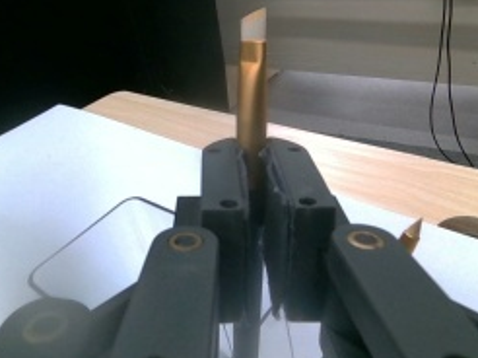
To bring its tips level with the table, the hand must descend 16 centimeters.
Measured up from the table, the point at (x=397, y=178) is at 0 centimeters.
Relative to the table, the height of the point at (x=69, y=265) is 10 centimeters.
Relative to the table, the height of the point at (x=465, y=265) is 2 centimeters.
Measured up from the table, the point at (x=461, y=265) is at 2 centimeters.
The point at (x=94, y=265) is 9 centimeters above the table.
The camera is 22 centimeters above the table.
